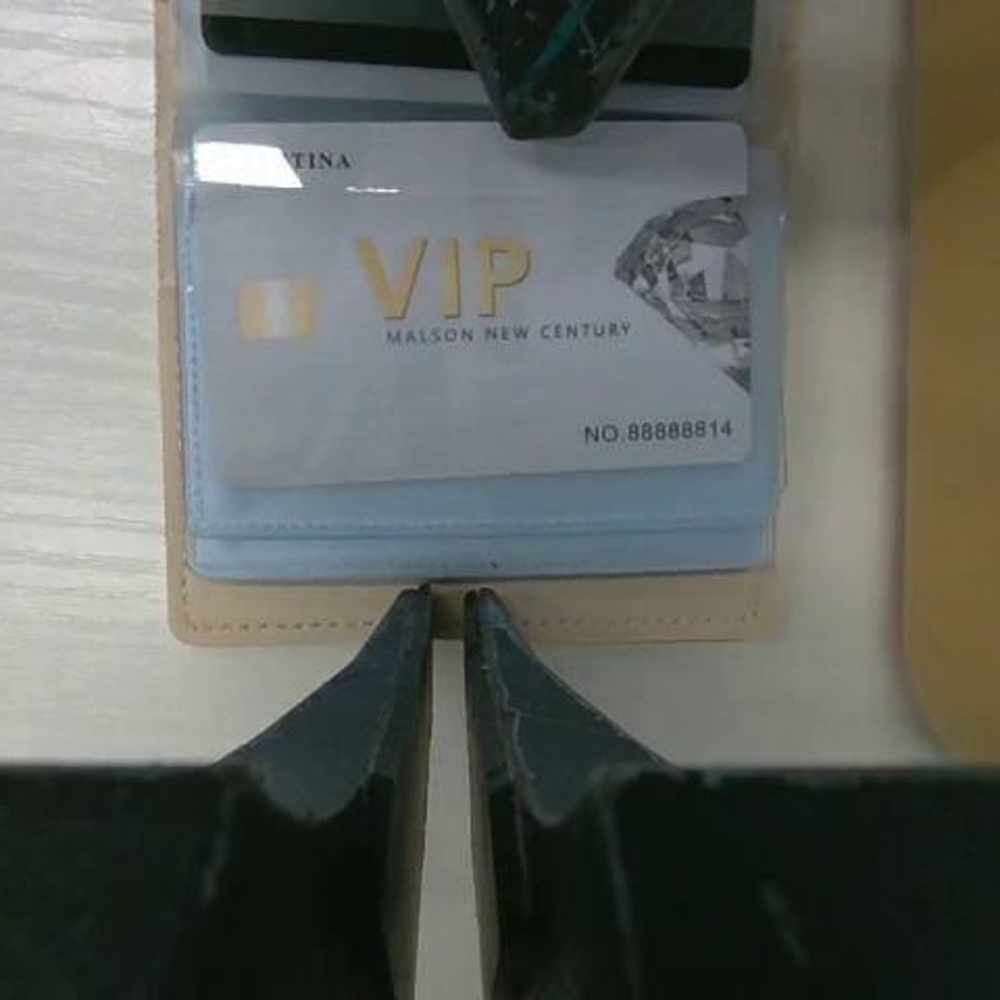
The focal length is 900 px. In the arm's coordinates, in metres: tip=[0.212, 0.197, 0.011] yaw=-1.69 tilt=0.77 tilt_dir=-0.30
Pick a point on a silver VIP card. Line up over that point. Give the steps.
Silver VIP card: at (469, 290)
Going straight down, the gripper lands at: (440, 595)
Gap right in the image ≈ 0.003 m
Gap up in the image ≈ 0.051 m
Image right, in the arm's axes = (cos(yaw), sin(yaw)) = (cos(-1.69), sin(-1.69)) = (-0.119, -0.993)
Image up, in the arm's axes = (-sin(yaw), cos(yaw)) = (0.993, -0.119)
Move = gap right × image right + gap up × image up = 0.003 × (-0.119, -0.993) + 0.051 × (0.993, -0.119) = (0.050, -0.009) m
Goal = tip + move = (0.212, 0.197) + (0.050, -0.009) = (0.262, 0.188) m
Length of the move = √(0.050² + (-0.009)²) = 0.051 m
Lined up already (within 0.02 m)? 0.051 ≥ 0.02, so no
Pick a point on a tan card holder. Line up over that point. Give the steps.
Tan card holder: at (678, 605)
Going straight down, the gripper lands at: (440, 595)
Gap right in the image ≈ 0.042 m
Gap up in the image ≈ -0.002 m
Image right, in the arm's axes = (cos(yaw), sin(yaw)) = (cos(-1.69), sin(-1.69)) = (-0.119, -0.993)
Image up, in the arm's axes = (-sin(yaw), cos(yaw)) = (0.993, -0.119)
Move = gap right × image right + gap up × image up = 0.042 × (-0.119, -0.993) + (-0.002) × (0.993, -0.119) = (-0.007, -0.041) m
Goal = tip + move = (0.212, 0.197) + (-0.007, -0.041) = (0.205, 0.156) m
Length of the move = √((-0.007)² + (-0.041)²) = 0.042 m
Lined up already (within 0.02 m)? 0.042 ≥ 0.02, so no
